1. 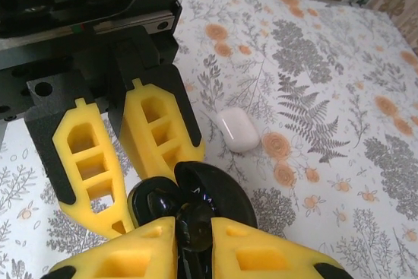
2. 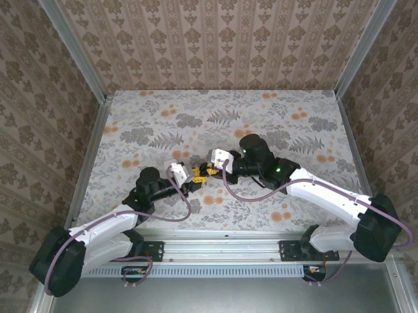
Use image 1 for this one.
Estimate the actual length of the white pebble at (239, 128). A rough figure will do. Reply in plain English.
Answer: I'd say 60mm.
